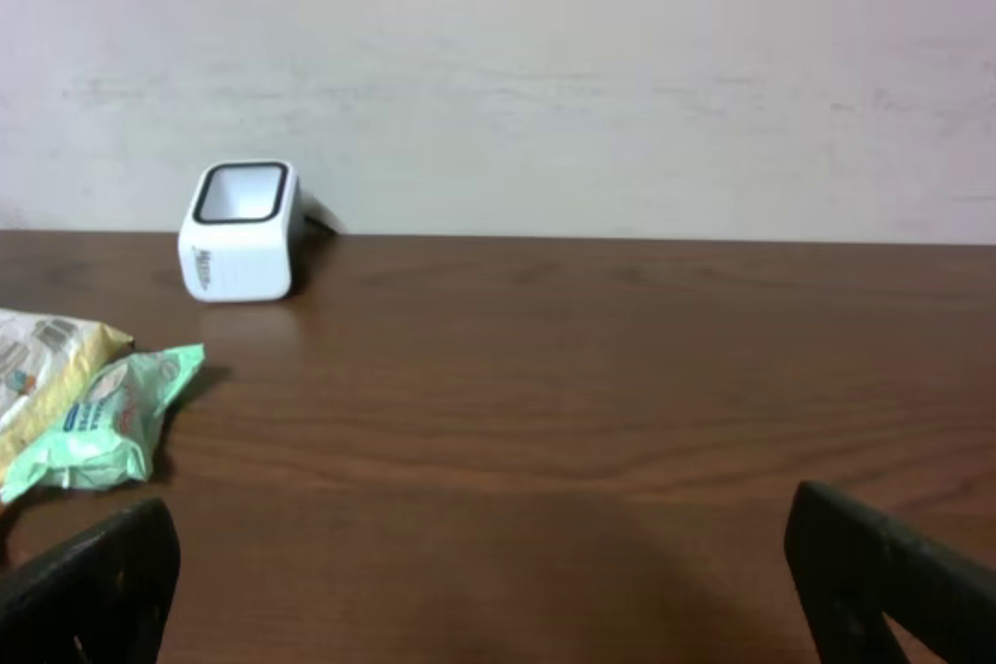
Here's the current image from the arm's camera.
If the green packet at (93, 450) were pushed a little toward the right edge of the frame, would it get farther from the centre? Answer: no
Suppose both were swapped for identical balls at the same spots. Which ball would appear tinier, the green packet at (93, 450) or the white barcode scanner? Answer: the white barcode scanner
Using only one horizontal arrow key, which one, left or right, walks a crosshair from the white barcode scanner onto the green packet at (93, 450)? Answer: left
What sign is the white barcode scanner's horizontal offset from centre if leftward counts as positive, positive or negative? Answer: positive
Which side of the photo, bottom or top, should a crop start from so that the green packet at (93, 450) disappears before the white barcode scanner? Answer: bottom
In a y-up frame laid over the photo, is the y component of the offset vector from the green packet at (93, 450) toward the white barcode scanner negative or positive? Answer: positive
